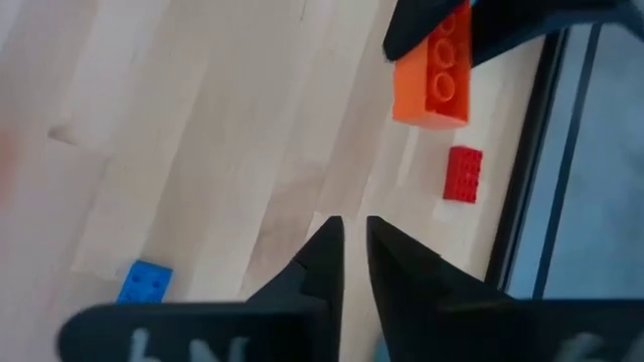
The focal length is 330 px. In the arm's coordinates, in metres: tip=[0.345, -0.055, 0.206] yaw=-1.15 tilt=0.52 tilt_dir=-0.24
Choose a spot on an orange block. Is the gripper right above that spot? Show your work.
Orange block: pixel (433, 70)
Going straight down, the gripper lands at: (256, 208)
Offset right in the image ≈ 0.051 m
Offset up in the image ≈ 0.070 m
Image right, in the arm's axes = (cos(yaw), sin(yaw)) = (cos(-1.15), sin(-1.15)) = (0.408, -0.913)
Image up, in the arm's axes = (-sin(yaw), cos(yaw)) = (0.913, 0.408)
Move = offset right · image right + offset up · image up = 0.051 · (0.408, -0.913) + 0.070 · (0.913, 0.408) = (0.085, -0.018) m
Goal = tip + move = (0.345, -0.055) + (0.085, -0.018) = (0.430, -0.073) m
Length of the move = √(0.085² + (-0.018)²) = 0.087 m
Lined up (within 0.02 m)? 0.087 ≥ 0.02, so no
